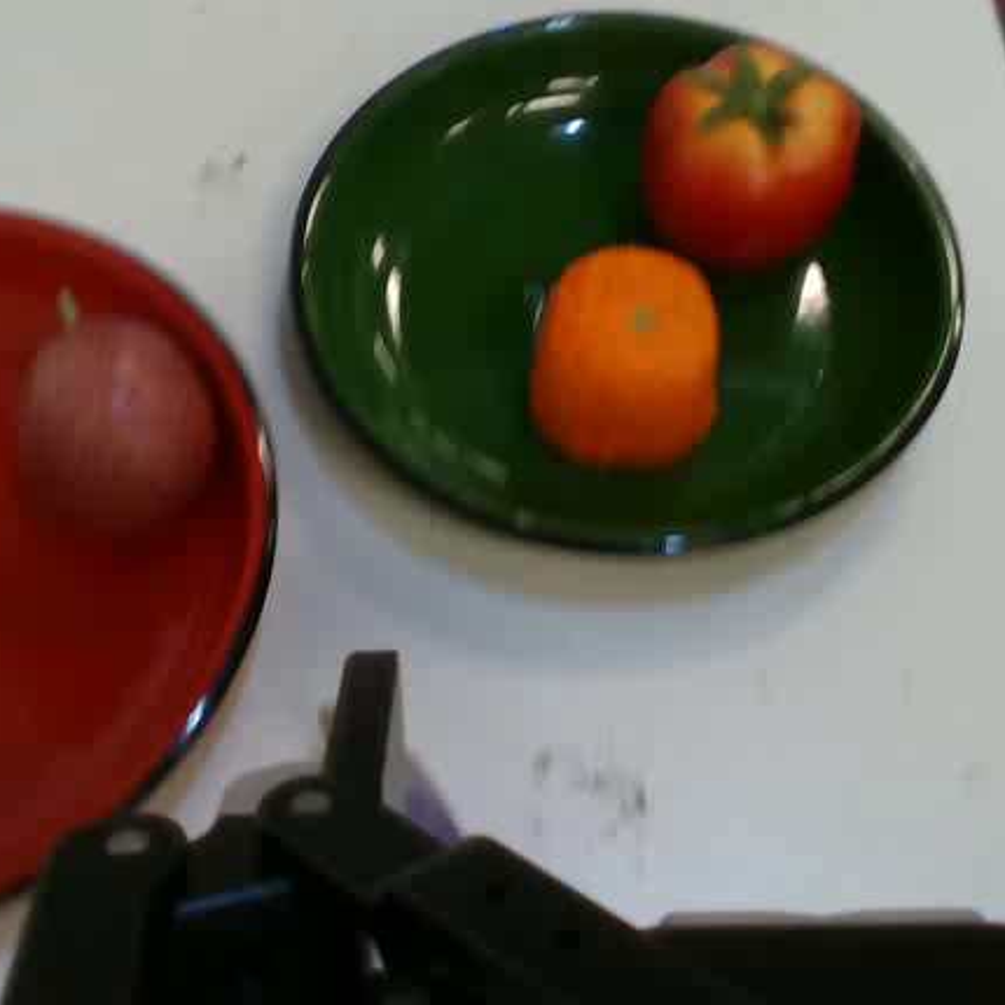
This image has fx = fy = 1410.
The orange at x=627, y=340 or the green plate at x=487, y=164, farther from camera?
The green plate
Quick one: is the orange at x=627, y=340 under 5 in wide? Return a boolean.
True
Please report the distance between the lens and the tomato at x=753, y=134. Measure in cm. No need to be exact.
46 cm
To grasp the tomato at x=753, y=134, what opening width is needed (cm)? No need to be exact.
7 cm
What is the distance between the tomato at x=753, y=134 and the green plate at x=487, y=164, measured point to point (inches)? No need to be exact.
4 in
